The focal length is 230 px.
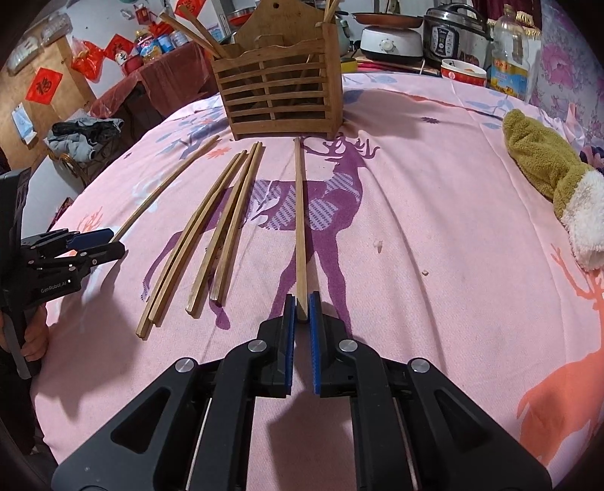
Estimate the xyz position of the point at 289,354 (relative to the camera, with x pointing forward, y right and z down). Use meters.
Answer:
(0.078, -0.005, 0.041)

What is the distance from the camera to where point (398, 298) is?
0.378ft

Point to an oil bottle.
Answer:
[512,57]

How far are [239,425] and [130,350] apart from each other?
13.3cm

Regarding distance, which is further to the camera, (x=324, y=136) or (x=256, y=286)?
(x=324, y=136)

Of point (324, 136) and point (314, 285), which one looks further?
point (324, 136)

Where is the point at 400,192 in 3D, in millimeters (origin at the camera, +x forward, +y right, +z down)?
(162, 73, -37)

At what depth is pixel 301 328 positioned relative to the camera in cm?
11.8

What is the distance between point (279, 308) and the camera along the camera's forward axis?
127 millimetres

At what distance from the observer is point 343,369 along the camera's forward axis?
0.071 metres

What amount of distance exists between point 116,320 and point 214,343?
3.96 inches

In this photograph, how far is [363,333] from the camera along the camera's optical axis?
0.357 ft

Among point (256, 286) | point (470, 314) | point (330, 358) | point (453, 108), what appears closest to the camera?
point (330, 358)

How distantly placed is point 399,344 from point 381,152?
0.167 meters

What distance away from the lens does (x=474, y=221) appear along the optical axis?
0.137 meters

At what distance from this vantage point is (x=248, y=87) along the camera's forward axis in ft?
0.738

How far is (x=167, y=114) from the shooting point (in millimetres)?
1326

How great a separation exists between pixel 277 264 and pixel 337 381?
9.0cm

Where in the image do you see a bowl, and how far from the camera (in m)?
(463, 72), 0.312 m
